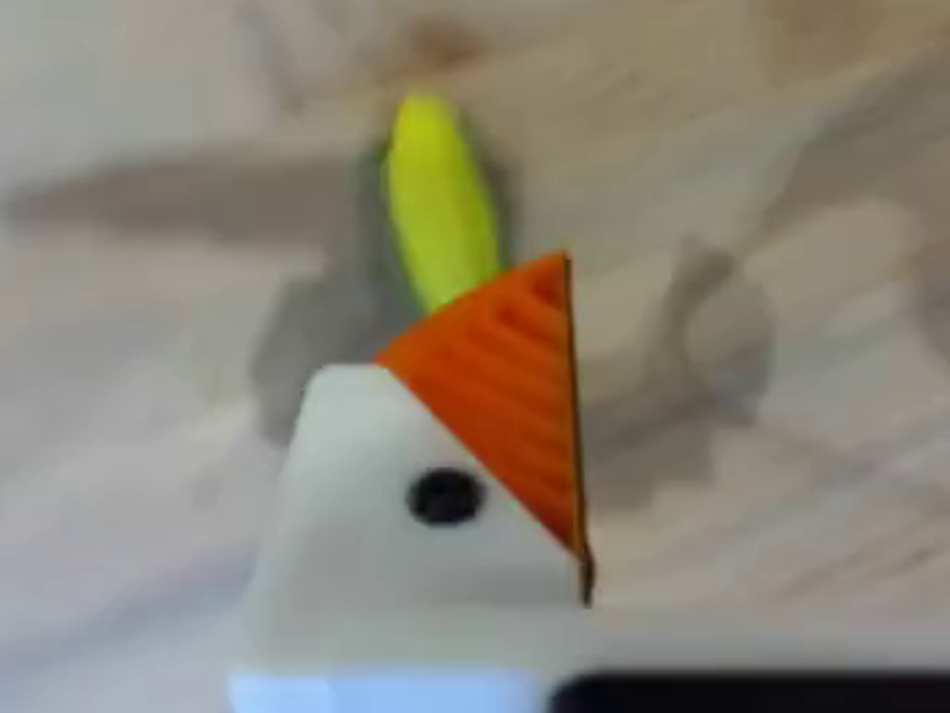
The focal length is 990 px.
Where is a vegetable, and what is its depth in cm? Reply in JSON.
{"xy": [435, 208], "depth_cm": 32.7}
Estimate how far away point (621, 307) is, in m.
0.38
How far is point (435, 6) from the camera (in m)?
0.36
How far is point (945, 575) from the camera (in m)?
0.42
